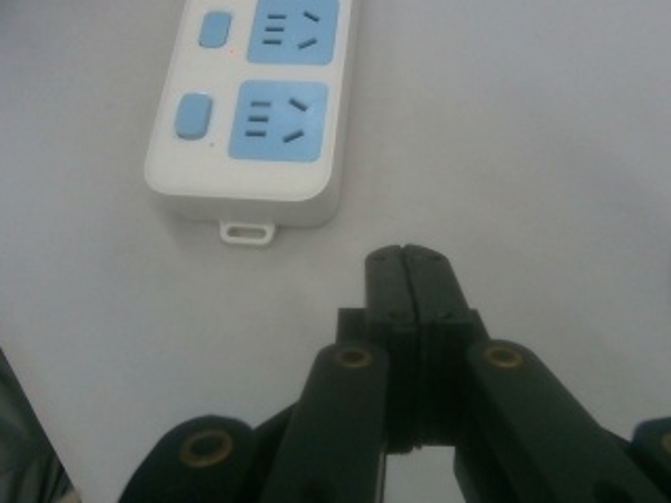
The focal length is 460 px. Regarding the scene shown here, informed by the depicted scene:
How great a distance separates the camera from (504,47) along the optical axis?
204 mm

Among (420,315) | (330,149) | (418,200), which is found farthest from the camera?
(418,200)

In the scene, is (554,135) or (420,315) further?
(554,135)

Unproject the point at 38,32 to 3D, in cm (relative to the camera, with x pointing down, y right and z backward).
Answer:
(-10.9, -14.7, -23.3)

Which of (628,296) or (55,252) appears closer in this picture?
(628,296)

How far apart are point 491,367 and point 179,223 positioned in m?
0.16

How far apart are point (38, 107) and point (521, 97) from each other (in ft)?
0.72

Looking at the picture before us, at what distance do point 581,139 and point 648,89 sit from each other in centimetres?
4.1

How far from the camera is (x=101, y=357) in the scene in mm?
180

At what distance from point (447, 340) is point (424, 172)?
12.1 centimetres

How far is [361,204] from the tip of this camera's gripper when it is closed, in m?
0.08

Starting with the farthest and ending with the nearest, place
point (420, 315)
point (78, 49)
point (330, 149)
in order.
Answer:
point (78, 49) > point (330, 149) > point (420, 315)

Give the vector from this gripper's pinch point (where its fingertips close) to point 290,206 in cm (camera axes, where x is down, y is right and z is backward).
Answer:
(-2.5, -3.1, -5.4)

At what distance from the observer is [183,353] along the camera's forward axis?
0.18 meters

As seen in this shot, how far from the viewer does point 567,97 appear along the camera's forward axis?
0.19 meters

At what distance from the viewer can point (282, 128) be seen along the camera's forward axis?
0.17m

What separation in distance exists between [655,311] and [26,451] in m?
0.29

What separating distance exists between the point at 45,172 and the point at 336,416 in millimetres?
204

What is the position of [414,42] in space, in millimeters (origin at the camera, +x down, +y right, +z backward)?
(-97, 37, -209)

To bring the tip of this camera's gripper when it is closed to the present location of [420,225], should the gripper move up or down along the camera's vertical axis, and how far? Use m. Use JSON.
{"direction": "up", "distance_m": 0.019}

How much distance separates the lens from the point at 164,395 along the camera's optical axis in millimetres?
173

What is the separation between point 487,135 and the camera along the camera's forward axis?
7.54 inches

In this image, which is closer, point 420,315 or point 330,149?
point 420,315

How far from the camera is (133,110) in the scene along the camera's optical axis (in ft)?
0.70

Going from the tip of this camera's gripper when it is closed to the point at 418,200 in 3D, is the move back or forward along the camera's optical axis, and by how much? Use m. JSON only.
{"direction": "forward", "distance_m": 0.074}

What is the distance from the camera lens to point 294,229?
0.615 ft

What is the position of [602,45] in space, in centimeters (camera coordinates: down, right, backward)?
(-9.4, 12.2, -19.9)
